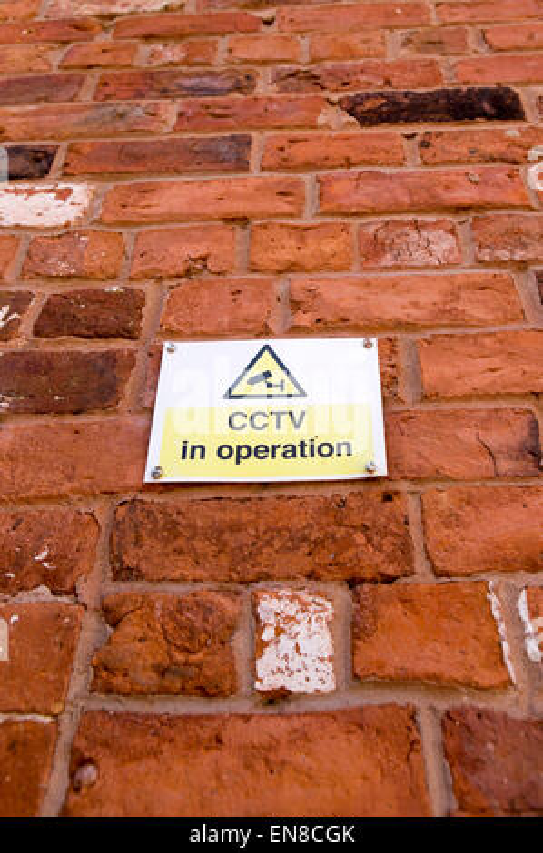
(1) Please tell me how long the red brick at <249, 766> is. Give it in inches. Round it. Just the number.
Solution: 10
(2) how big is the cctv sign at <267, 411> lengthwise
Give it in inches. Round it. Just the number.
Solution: 8
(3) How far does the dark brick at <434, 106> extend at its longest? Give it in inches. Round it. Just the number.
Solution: 8
